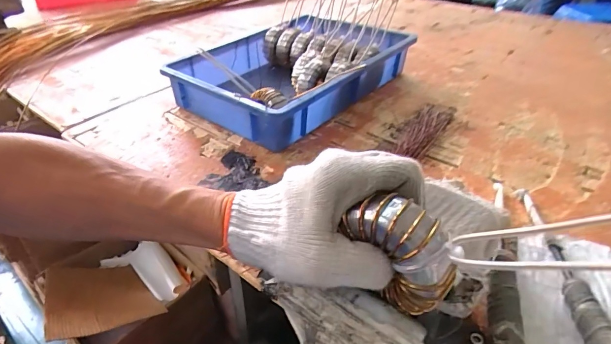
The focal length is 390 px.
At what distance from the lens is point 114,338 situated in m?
0.823

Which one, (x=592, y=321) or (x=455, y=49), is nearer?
(x=592, y=321)

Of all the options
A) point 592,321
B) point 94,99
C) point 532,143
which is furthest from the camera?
point 94,99

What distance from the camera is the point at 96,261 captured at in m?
1.016

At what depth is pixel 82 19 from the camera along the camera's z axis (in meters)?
1.279

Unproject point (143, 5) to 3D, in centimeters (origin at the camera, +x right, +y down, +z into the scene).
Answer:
(-57.4, -58.7, 132.9)

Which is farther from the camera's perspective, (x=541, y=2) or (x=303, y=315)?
(x=541, y=2)

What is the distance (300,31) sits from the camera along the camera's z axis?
2.683ft

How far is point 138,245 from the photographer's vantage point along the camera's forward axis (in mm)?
1040

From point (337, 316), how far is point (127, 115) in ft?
2.058

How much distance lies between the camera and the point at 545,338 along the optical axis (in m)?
0.370

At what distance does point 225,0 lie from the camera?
1403 millimetres

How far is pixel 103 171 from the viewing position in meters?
0.284

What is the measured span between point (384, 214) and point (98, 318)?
0.823m

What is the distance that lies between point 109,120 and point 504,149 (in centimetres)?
68.0

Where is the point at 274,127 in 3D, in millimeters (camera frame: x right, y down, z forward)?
(-47, -64, 565)

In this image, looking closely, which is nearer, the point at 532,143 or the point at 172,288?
the point at 532,143

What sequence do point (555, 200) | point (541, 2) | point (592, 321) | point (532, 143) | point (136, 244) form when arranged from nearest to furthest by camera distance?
1. point (592, 321)
2. point (555, 200)
3. point (532, 143)
4. point (136, 244)
5. point (541, 2)

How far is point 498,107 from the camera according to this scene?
72.0cm

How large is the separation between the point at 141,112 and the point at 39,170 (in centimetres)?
47.3

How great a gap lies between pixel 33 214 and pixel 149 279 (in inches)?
29.93

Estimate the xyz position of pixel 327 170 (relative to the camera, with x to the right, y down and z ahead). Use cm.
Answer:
(1.3, -0.1, 24.4)

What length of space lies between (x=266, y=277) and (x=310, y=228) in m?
0.197
